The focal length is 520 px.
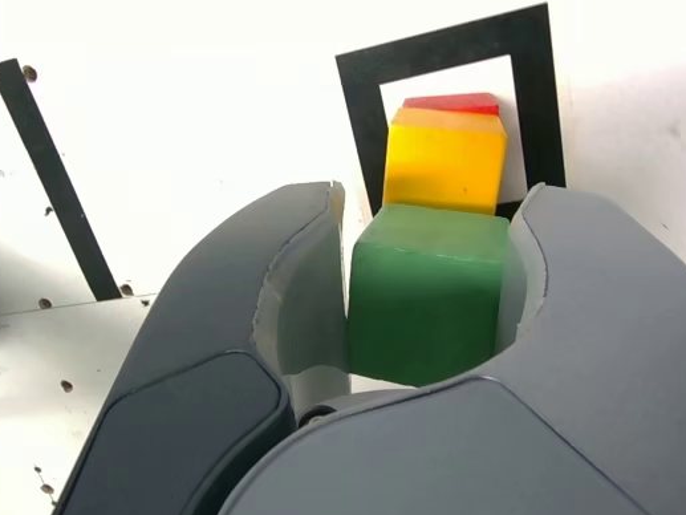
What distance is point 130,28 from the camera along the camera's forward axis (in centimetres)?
25.6

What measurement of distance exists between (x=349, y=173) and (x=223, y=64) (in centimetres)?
8.4

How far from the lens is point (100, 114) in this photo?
10.97 inches

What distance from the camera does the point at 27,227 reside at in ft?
1.043

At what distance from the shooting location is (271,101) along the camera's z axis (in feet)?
0.852

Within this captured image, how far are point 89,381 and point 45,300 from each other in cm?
6.5

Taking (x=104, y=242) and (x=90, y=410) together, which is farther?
(x=90, y=410)

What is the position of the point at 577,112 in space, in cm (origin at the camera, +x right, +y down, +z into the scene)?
(10.9, -6.8, 23.8)

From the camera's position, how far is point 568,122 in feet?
0.790

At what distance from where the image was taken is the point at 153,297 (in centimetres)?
32.4

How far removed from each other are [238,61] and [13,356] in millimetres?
272

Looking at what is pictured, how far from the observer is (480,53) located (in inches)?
9.23

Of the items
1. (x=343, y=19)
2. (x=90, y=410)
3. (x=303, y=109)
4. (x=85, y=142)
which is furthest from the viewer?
(x=90, y=410)

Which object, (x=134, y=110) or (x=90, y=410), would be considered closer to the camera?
(x=134, y=110)

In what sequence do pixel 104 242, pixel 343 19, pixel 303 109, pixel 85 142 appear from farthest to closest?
pixel 104 242 > pixel 85 142 > pixel 303 109 > pixel 343 19

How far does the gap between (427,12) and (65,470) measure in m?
0.417

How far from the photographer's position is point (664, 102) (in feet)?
0.755

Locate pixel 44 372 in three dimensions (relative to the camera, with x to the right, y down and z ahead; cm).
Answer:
(-21.3, 8.2, 36.8)

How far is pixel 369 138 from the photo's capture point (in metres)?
0.260

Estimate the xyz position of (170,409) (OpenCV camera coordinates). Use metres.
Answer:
(-0.023, 0.021, 0.071)

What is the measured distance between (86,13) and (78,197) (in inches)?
4.07

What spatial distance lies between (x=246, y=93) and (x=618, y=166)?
18.6cm

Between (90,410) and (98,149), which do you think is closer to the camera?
(98,149)
